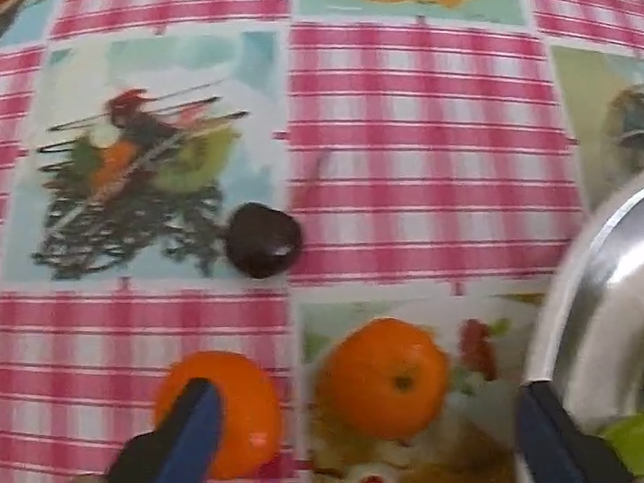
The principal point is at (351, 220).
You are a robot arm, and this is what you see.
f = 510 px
- From the gripper camera's point of view, where exactly is the dark cherry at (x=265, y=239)? Please answer with x, y, z in metres using the axes x right, y down, z forward.
= (-0.033, -0.003, 0.168)
